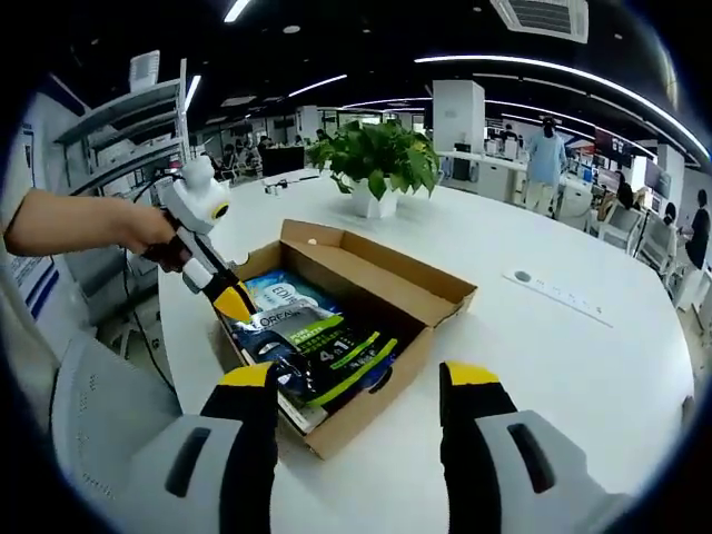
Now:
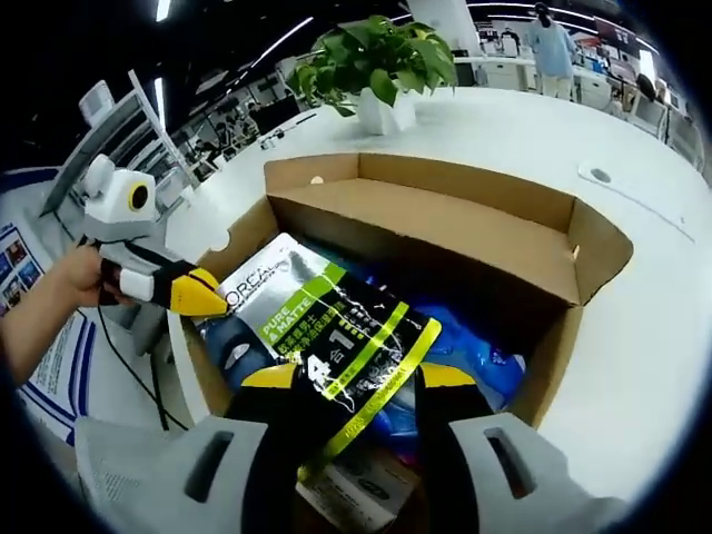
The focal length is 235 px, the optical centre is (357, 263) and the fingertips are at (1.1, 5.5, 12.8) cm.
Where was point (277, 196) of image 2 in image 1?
[287, 244]
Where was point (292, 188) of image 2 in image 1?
[297, 241]
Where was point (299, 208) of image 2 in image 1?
[299, 255]
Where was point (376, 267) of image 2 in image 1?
[336, 300]
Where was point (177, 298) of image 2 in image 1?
[222, 299]
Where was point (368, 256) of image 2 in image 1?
[334, 293]
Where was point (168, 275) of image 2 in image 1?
[224, 281]
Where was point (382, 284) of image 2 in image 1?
[339, 311]
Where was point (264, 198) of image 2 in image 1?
[277, 242]
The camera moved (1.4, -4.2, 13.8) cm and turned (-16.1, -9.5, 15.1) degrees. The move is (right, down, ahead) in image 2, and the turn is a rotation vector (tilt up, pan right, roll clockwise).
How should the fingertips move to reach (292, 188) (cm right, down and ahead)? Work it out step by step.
Match in image 1: (297, 241)
Lens distortion: too large to triangulate
Estimated depth ≈ 27.1 cm
Right of the camera ≈ -8.0 cm
Down from the camera ≈ -9.2 cm
Offset = (right, down, depth) − fingertips = (-8.0, -9.2, 27.1) − (1.1, 5.5, 12.8) = (-9.1, -14.7, 14.3) cm
Between the fingers? no
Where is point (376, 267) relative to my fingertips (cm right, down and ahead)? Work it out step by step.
Match in image 1: (336, 300)
Lens distortion: small
With the camera's turn undone = (336, 300) rotated by (16.1, 9.5, -15.1) degrees = (376, 233)
Shift in y = 233 − 267 = -34 px
Pixels from centre = 233 − 263 = -30 px
Depth = (focal length × move down − pixels from centre × move ahead) ÷ shift = (235 × (-4.2) − (-30) × 13.8) ÷ (-34) = (-987 − (-414)) ÷ (-34) = -573 ÷ (-34) = 16.9 cm
Right of the camera = (x − centre x) × depth ÷ focal length = (376 − 357) × 16.9 ÷ 235 = 1.4 cm
Down from the camera = (y − centre y) × depth ÷ focal length = (267 − 263) × 16.9 ÷ 235 = 0.3 cm
Offset = (right, down, depth) − fingertips = (1.4, 0.3, 16.9) − (1.1, 5.5, 12.8) = (0.3, -5.2, 4.1) cm
Between the fingers? no
